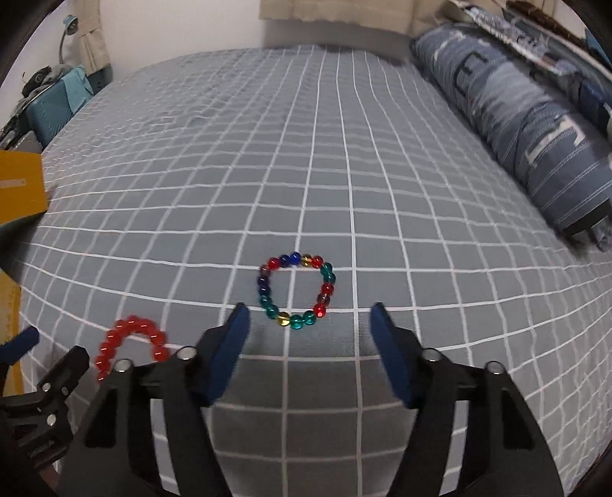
camera-nearest of point column 272, row 406 and point column 421, row 193: point column 272, row 406
closer: point column 129, row 298 or point column 427, row 173: point column 129, row 298
point column 428, row 287 depth from viewpoint: 18.6 cm
farther one between point column 233, row 333 and point column 373, row 185: point column 373, row 185
point column 428, row 287–point column 427, row 173 distance: 19.5 cm
